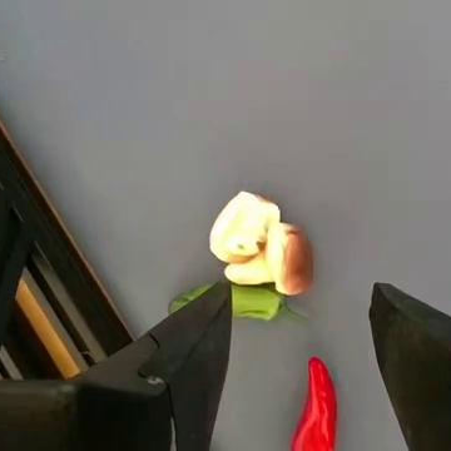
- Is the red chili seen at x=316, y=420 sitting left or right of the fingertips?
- Right
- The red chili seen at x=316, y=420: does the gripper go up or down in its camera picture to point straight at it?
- Down
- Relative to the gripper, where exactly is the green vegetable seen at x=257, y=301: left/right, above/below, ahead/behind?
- Left by 0.8 centimeters, then down by 3.3 centimeters, then forward by 5.7 centimeters
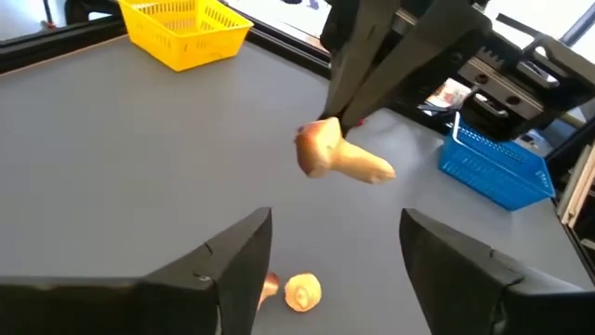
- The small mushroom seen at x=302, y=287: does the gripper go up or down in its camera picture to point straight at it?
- Down
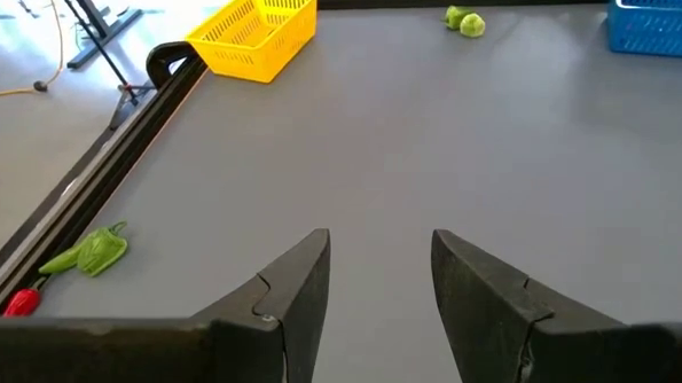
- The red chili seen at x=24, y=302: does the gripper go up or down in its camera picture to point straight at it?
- Down
